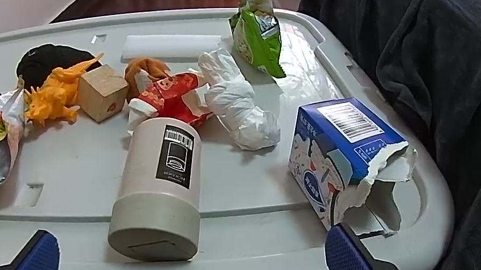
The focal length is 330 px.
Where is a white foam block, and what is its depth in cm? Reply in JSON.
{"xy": [173, 46], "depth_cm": 38.3}
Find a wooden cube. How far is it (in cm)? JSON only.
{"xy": [103, 90], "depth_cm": 28.8}
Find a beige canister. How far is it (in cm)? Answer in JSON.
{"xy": [160, 187], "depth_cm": 17.1}
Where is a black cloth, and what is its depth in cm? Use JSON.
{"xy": [44, 60], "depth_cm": 31.9}
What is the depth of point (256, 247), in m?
0.195
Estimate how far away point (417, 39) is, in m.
0.246
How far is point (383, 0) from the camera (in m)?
0.306
